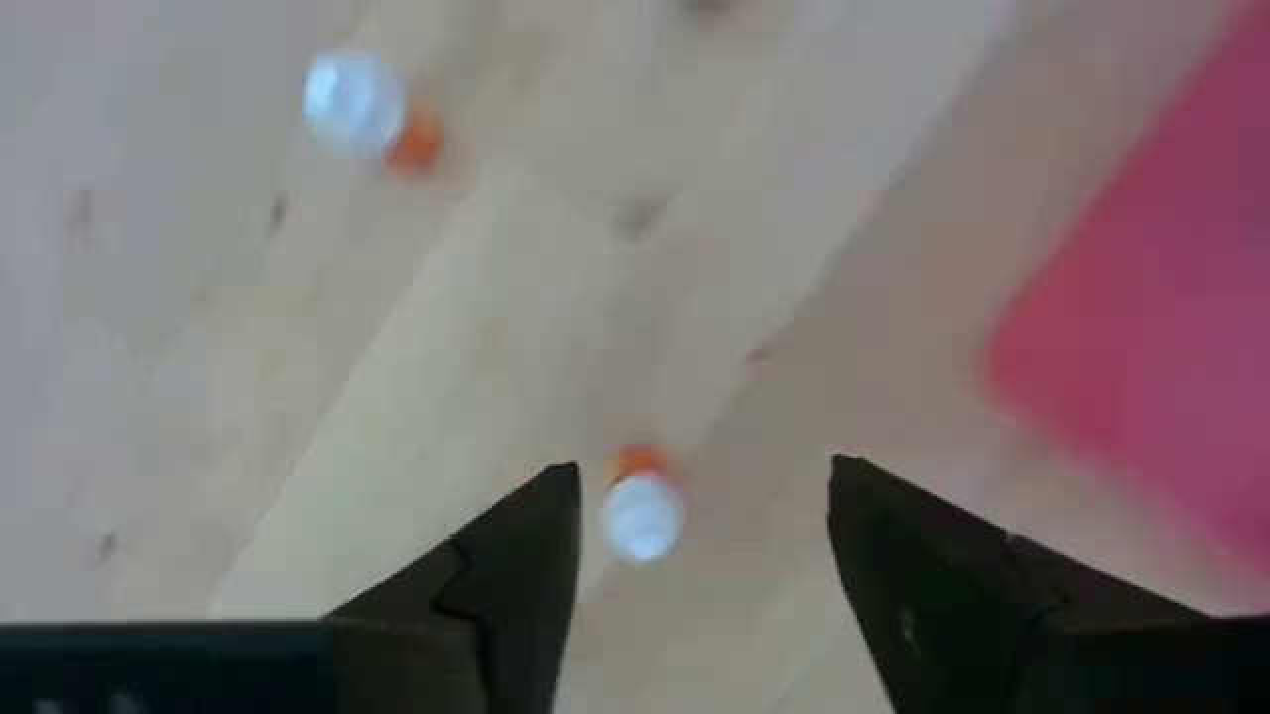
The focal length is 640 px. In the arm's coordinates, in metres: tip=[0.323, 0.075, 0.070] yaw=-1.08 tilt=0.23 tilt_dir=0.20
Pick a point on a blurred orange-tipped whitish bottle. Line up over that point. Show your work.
Blurred orange-tipped whitish bottle: pixel (639, 508)
Where the gripper would land: (660, 397)
Offset right in the image ~ -0.008 m
Offset up in the image ~ -0.019 m
Image right, in the arm's axes = (cos(yaw), sin(yaw)) = (cos(-1.08), sin(-1.08)) = (0.471, -0.882)
Image up, in the arm's axes = (-sin(yaw), cos(yaw)) = (0.882, 0.471)
Move = offset right * image right + offset up * image up = -0.008 * (0.471, -0.882) + (-0.019) * (0.882, 0.471) = (-0.021, -0.002) m
Target = tip + move = (0.323, 0.075) + (-0.021, -0.002) = (0.302, 0.073) m
Length of the move = sqrt((-0.021)**2 + (-0.002)**2) = 0.021 m
Lined up to begin with (within 0.02 m)? 0.021 >= 0.02, so no
